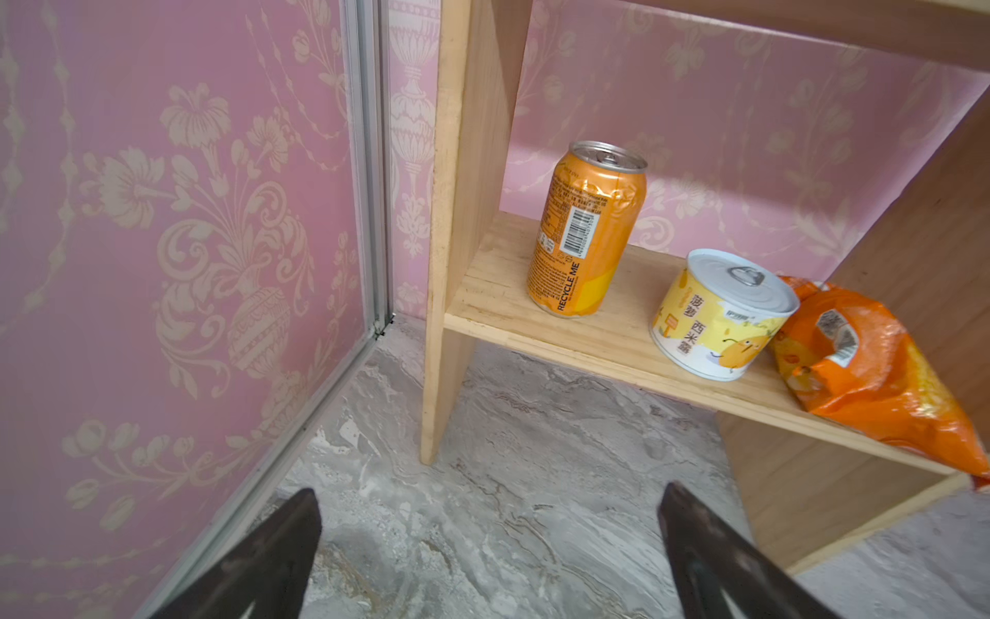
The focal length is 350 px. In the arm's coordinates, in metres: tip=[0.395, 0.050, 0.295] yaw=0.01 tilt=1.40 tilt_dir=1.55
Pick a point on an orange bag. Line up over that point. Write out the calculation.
Orange bag: at (868, 363)
Going straight down, the gripper lands: below the picture
Offset right in the picture ≈ 0.239 m
Offset up in the picture ≈ 0.103 m
Picture right, in the arm's axes = (cos(yaw), sin(yaw)) = (cos(0.01), sin(0.01)) = (1.000, 0.010)
Picture up, in the arm's axes = (-sin(yaw), cos(yaw)) = (-0.010, 1.000)
Move = offset right * picture right + offset up * picture up = 0.239 * (1.000, 0.010) + 0.103 * (-0.010, 1.000) = (0.238, 0.105) m
Goal = tip + move = (0.395, 0.050) + (0.238, 0.105) = (0.633, 0.155) m
Distance to move = sqrt(0.238^2 + 0.105^2) = 0.260 m
Lined up before moving (within 0.02 m)? 0.260 >= 0.02, so no
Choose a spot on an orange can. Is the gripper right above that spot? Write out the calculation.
Orange can: at (584, 230)
Going straight down, the gripper lands: below the picture
Offset right in the picture ≈ 0.062 m
Offset up in the picture ≈ 0.162 m
Picture right, in the arm's axes = (cos(yaw), sin(yaw)) = (cos(0.01), sin(0.01)) = (1.000, 0.010)
Picture up, in the arm's axes = (-sin(yaw), cos(yaw)) = (-0.010, 1.000)
Move = offset right * picture right + offset up * picture up = 0.062 * (1.000, 0.010) + 0.162 * (-0.010, 1.000) = (0.060, 0.163) m
Goal = tip + move = (0.395, 0.050) + (0.060, 0.163) = (0.455, 0.213) m
Distance to move = sqrt(0.060^2 + 0.163^2) = 0.174 m
Lined up (within 0.02 m)? 0.174 >= 0.02, so no
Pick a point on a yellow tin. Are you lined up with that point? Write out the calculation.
Yellow tin: at (717, 316)
Going straight down, the gripper lands: below the picture
Offset right in the picture ≈ 0.156 m
Offset up in the picture ≈ 0.132 m
Picture right, in the arm's axes = (cos(yaw), sin(yaw)) = (cos(0.01), sin(0.01)) = (1.000, 0.010)
Picture up, in the arm's axes = (-sin(yaw), cos(yaw)) = (-0.010, 1.000)
Move = offset right * picture right + offset up * picture up = 0.156 * (1.000, 0.010) + 0.132 * (-0.010, 1.000) = (0.155, 0.134) m
Goal = tip + move = (0.395, 0.050) + (0.155, 0.134) = (0.550, 0.184) m
Distance to move = sqrt(0.155^2 + 0.134^2) = 0.205 m
Lined up (within 0.02 m)? 0.205 >= 0.02, so no
